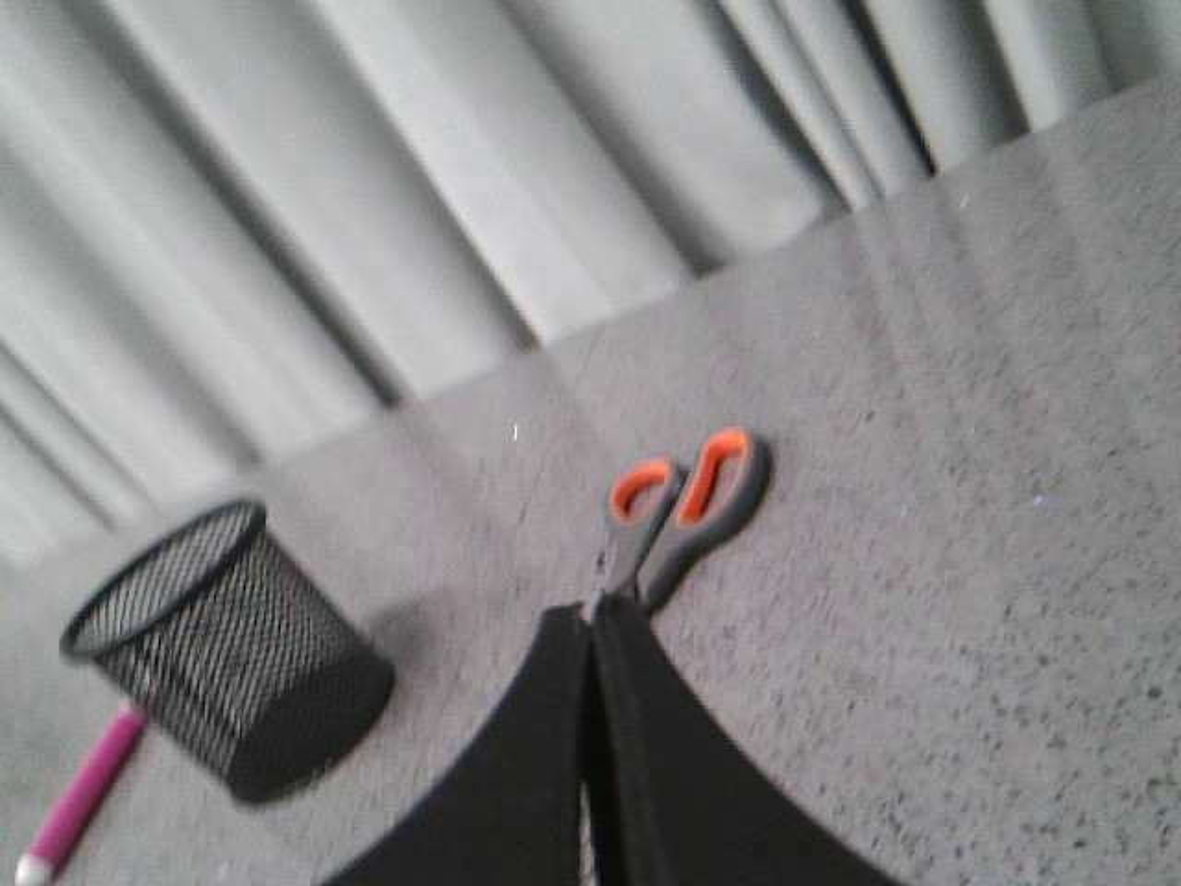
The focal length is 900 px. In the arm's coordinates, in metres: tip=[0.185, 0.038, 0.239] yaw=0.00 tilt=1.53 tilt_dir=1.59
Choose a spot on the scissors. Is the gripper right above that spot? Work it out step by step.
Scissors: at (670, 521)
Where the gripper would land: below the picture
Error right in the picture ≈ -0.026 m
Error up in the picture ≈ 0.223 m
Picture right, in the arm's axes = (cos(yaw), sin(yaw)) = (cos(0.00), sin(0.00)) = (1.000, 0.000)
Picture up, in the arm's axes = (-sin(yaw), cos(yaw)) = (0.000, 1.000)
Move = error right * picture right + error up * picture up = -0.026 * (1.000, 0.000) + 0.223 * (0.000, 1.000) = (-0.026, 0.223) m
Target = tip + move = (0.185, 0.038) + (-0.026, 0.223) = (0.159, 0.261) m
Length of the move = sqrt((-0.026)^2 + 0.223^2) = 0.225 m
Lined up (within 0.02 m)? 0.225 >= 0.02, so no
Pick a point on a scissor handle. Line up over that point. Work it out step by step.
Scissor handle: at (711, 512)
Where the gripper would land: below the picture
Error right in the picture ≈ -0.012 m
Error up in the picture ≈ 0.233 m
Picture right, in the arm's axes = (cos(yaw), sin(yaw)) = (cos(0.00), sin(0.00)) = (1.000, 0.000)
Picture up, in the arm's axes = (-sin(yaw), cos(yaw)) = (0.000, 1.000)
Move = error right * picture right + error up * picture up = -0.012 * (1.000, 0.000) + 0.233 * (0.000, 1.000) = (-0.012, 0.233) m
Target = tip + move = (0.185, 0.038) + (-0.012, 0.233) = (0.173, 0.271) m
Length of the move = sqrt((-0.012)^2 + 0.233^2) = 0.233 m
Lined up before the move (within 0.02 m)? 0.233 >= 0.02, so no
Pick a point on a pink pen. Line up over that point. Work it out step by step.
Pink pen: at (56, 840)
Where the gripper would land: below the picture
Error right in the picture ≈ -0.335 m
Error up in the picture ≈ 0.208 m
Picture right, in the arm's axes = (cos(yaw), sin(yaw)) = (cos(0.00), sin(0.00)) = (1.000, 0.000)
Picture up, in the arm's axes = (-sin(yaw), cos(yaw)) = (0.000, 1.000)
Move = error right * picture right + error up * picture up = -0.335 * (1.000, 0.000) + 0.208 * (0.000, 1.000) = (-0.335, 0.208) m
Target = tip + move = (0.185, 0.038) + (-0.335, 0.208) = (-0.150, 0.246) m
Length of the move = sqrt((-0.335)^2 + 0.208^2) = 0.394 m
Lined up before the move (within 0.02 m)? 0.394 >= 0.02, so no
